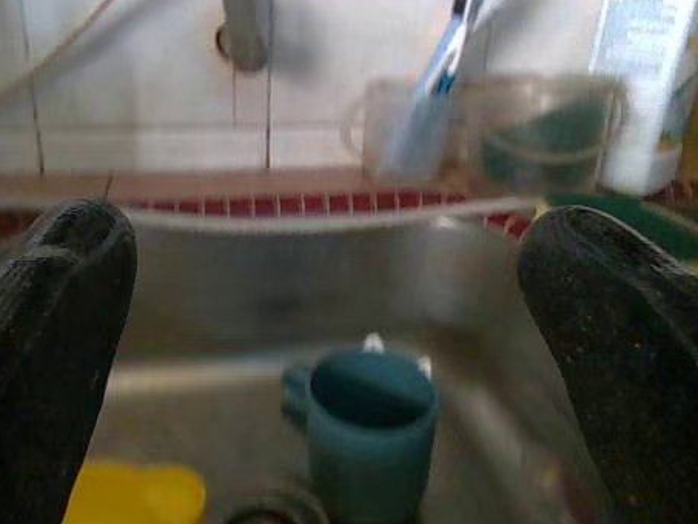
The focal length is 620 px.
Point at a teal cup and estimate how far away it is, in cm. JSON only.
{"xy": [364, 407], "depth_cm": 41.5}
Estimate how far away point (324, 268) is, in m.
0.481
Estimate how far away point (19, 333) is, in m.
0.065
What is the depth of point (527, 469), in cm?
41.1
